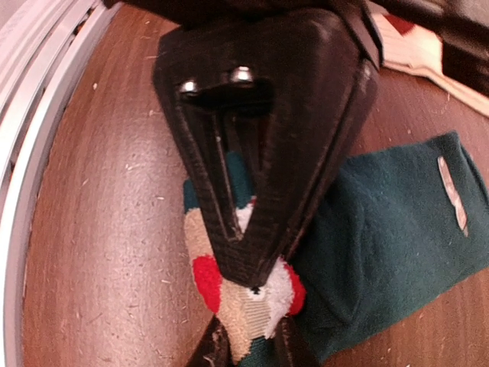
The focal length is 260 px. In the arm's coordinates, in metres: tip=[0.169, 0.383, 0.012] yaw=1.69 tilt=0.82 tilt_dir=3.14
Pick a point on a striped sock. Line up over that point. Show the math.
Striped sock: at (256, 302)
Where the gripper would land: (252, 321)
Offset right in the picture ≈ -0.001 m
Offset up in the picture ≈ 0.009 m
Picture right, in the arm's axes = (cos(yaw), sin(yaw)) = (cos(1.69), sin(1.69)) = (-0.119, 0.993)
Picture up, in the arm's axes = (-sin(yaw), cos(yaw)) = (-0.993, -0.119)
Move = offset right × picture right + offset up × picture up = -0.001 × (-0.119, 0.993) + 0.009 × (-0.993, -0.119) = (-0.009, -0.002) m
Goal = tip + move = (0.169, 0.383) + (-0.009, -0.002) = (0.160, 0.381) m
Length of the move = √((-0.009)² + (-0.002)²) = 0.009 m
Lined up to begin with (within 0.02 m)? 0.009 < 0.02, so yes
